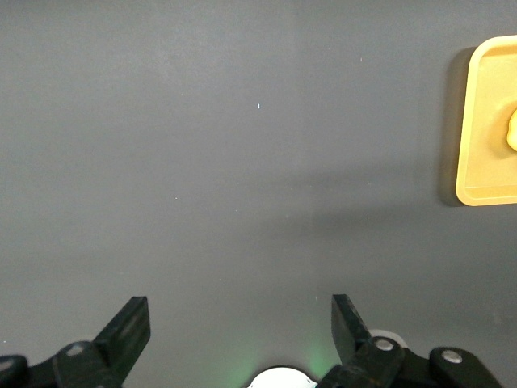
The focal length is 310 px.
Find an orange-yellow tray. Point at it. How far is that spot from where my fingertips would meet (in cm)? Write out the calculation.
Where the fingertips would meet: pixel (241, 315), depth ≈ 16.4 cm
Orange-yellow tray: pixel (487, 166), depth ≈ 54.0 cm
Forward = object depth - fingertip depth = 54.0 - 16.4 = 37.6 cm
Right of the fingertips ≈ 40.5 cm
Down from the fingertips ≈ -11.7 cm
Total distance = √(forward² + right² + down²) = √(37.6² + 40.5² + (-11.7)²) = 56.5 cm
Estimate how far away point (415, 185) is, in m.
0.556
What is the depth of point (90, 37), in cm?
49.4
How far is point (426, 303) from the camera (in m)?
0.627
